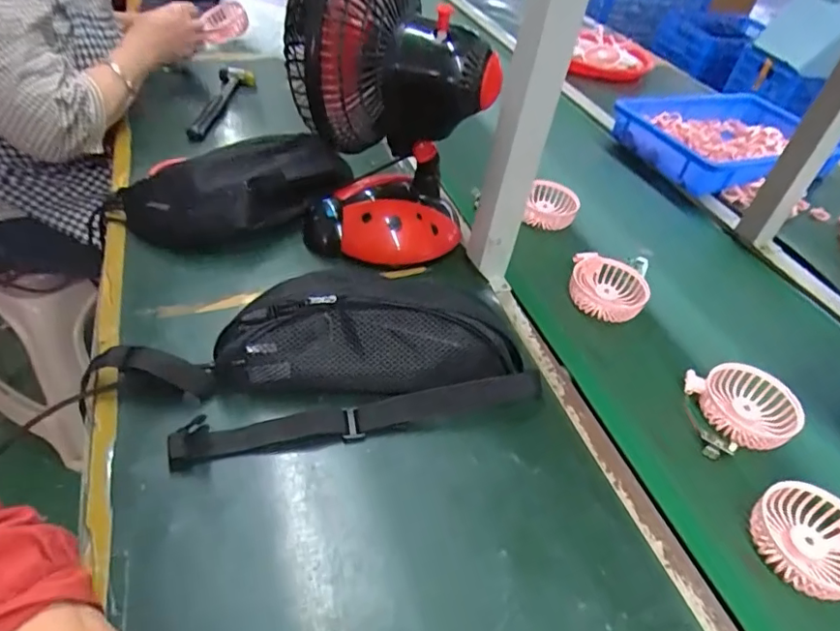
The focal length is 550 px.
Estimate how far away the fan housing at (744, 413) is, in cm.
54.9
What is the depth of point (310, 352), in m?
0.458
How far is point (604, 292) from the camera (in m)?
0.638
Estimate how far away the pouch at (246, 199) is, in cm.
67.0
